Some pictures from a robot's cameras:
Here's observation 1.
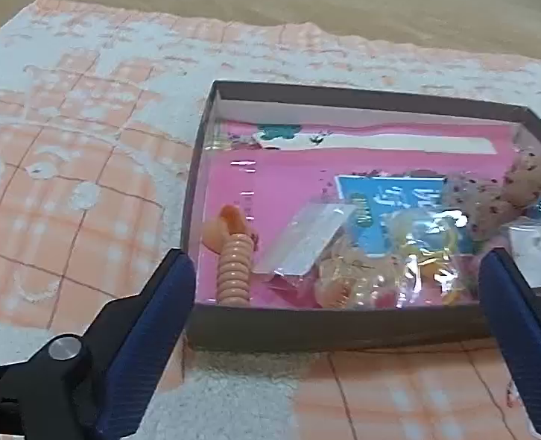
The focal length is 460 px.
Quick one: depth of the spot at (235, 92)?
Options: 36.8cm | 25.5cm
36.8cm
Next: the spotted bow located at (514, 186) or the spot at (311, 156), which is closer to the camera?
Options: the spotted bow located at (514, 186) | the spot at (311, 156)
the spotted bow located at (514, 186)
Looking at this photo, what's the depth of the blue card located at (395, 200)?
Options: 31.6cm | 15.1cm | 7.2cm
31.6cm
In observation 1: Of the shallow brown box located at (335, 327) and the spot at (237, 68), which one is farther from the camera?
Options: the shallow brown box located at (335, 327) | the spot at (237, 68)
the spot at (237, 68)
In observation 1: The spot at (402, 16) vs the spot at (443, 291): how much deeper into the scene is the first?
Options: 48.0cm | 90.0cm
48.0cm
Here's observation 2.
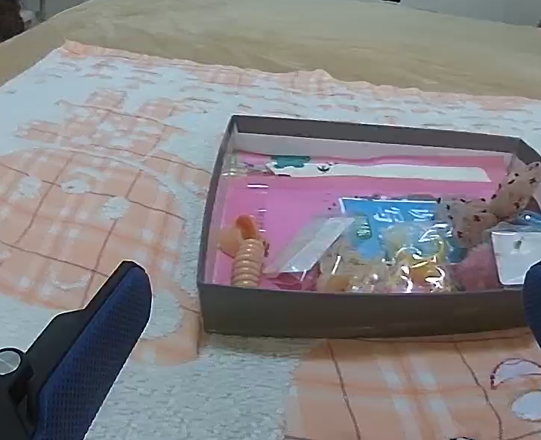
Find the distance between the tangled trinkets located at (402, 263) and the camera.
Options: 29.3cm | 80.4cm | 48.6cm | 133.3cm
29.3cm
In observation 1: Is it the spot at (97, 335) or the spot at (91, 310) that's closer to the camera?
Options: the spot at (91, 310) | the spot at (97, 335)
the spot at (97, 335)
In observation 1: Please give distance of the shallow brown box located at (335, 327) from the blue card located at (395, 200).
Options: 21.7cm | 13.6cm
13.6cm
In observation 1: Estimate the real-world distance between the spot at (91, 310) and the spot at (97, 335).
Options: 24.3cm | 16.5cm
16.5cm
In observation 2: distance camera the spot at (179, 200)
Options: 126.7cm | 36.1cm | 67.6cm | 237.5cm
36.1cm
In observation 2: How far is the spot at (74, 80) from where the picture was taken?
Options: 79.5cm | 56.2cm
56.2cm
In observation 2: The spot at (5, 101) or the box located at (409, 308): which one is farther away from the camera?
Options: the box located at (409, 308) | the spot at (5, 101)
the spot at (5, 101)
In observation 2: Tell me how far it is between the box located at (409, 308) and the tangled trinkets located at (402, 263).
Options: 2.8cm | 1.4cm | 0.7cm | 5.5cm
5.5cm
